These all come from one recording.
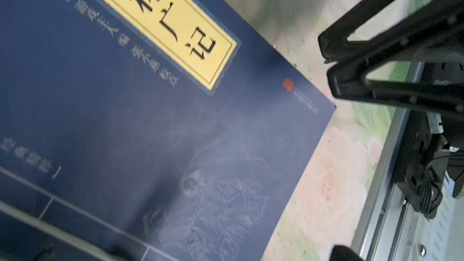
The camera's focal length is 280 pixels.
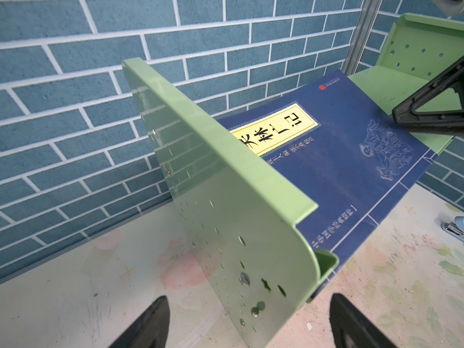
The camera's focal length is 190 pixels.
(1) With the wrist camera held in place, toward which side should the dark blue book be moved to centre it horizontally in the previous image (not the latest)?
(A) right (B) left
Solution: A
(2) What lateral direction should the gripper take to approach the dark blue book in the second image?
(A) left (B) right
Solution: B
